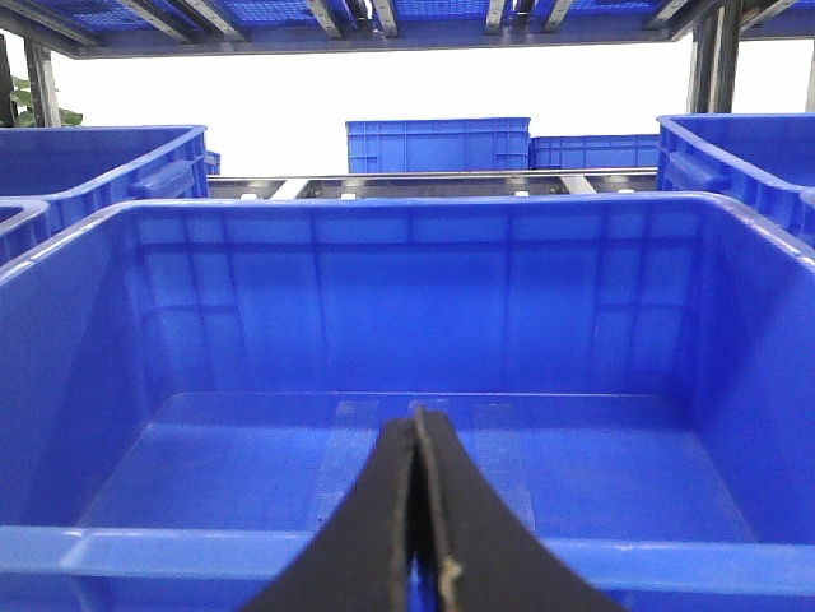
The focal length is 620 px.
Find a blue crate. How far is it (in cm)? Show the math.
Position in the image: (446, 145)
Edges: (348, 147), (528, 143)
Span in pixels = sqrt((528 - 348)^2 + (147 - 143)^2) = 180 px
Real span: about 38.6 cm
Depth = focal length * real span / span in pixels = 620 * 38.6 / 180 = 133.0 cm
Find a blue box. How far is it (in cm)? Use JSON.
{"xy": [208, 357], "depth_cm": 48.1}
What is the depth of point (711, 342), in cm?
40.8
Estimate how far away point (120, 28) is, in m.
1.776
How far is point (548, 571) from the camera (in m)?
0.068
